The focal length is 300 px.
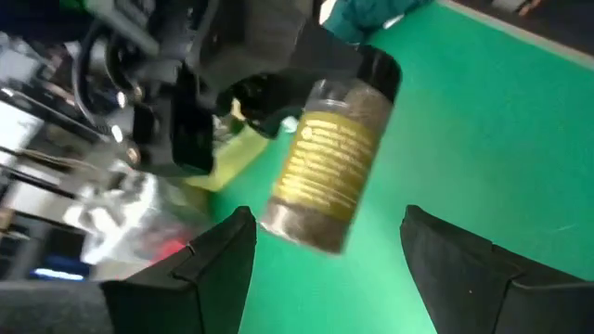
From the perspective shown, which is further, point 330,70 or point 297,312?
point 297,312

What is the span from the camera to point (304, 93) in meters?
0.21

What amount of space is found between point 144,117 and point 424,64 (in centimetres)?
43.0

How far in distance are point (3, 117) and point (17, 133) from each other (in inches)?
9.85

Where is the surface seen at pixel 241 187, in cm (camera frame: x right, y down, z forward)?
(-11.7, 3.6, 60.7)

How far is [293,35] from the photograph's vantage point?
0.15m

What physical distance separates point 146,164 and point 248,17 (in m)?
0.10

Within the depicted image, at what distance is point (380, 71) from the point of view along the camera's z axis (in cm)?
15.2

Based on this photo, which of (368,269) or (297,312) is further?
(297,312)

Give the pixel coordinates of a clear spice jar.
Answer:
[330, 167]

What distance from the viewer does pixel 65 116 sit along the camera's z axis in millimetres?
4564

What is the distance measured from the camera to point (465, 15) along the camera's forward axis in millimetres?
467

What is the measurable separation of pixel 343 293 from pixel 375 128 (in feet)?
0.90

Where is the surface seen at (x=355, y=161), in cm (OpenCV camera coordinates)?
(2.7, -0.4, 14.5)

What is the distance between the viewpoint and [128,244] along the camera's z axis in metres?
0.53

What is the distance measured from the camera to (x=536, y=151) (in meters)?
0.31

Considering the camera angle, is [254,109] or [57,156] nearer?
[254,109]

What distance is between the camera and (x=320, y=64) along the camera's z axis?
150 millimetres
